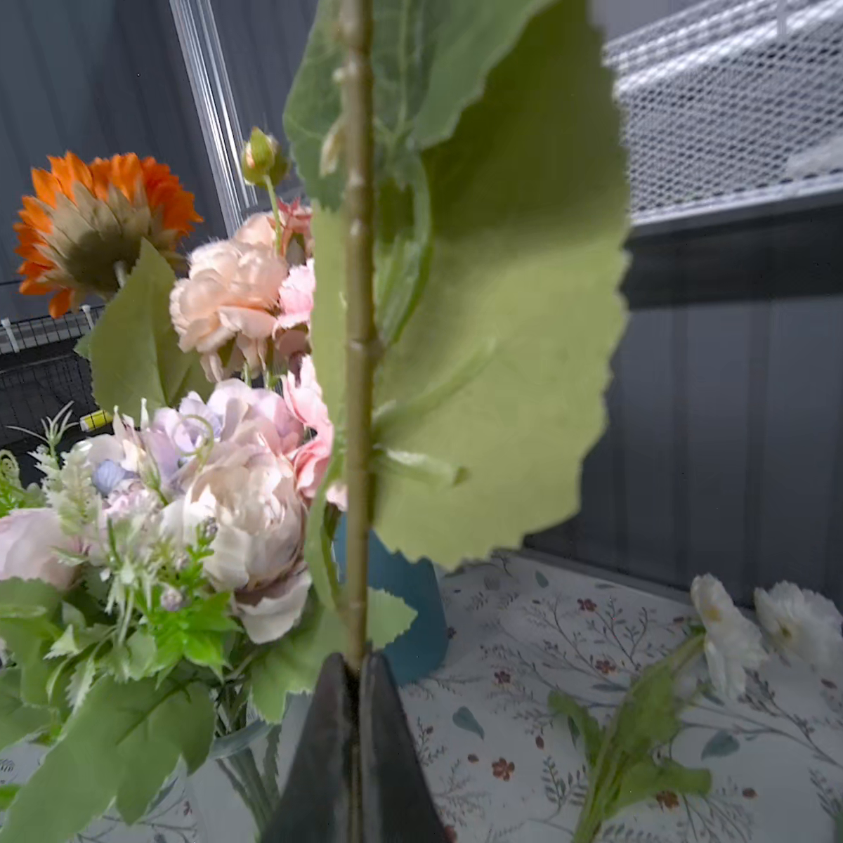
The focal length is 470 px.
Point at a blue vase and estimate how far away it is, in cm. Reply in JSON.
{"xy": [417, 651], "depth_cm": 44.1}
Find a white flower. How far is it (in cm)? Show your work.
Position in the image: (797, 616)
Endpoints: (787, 650), (816, 593)
Span in the image = √((816 − 787)² + (650 − 593)²) = 64 px
Physical span ≈ 5.2 cm
Depth = focal length × physical span ÷ span in the image = 470 × 5.2 ÷ 64 = 38.2 cm
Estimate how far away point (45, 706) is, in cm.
15.5
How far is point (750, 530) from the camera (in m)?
0.45
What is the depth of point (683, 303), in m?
0.43
